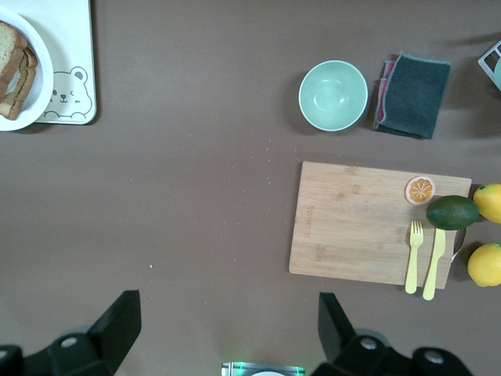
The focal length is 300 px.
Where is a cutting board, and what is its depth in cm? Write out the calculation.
Pixel: (369, 222)
Opposite edges: (373, 282), (386, 170)
Apparent size = √((386 − 373)² + (282 − 170)²) = 113 px
Real size ≈ 23.9 cm
Depth = focal length × real size ÷ apparent size = 300 × 23.9 ÷ 113 = 63.5 cm
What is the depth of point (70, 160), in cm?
63.6
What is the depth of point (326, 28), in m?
0.558
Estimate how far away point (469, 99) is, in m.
0.570
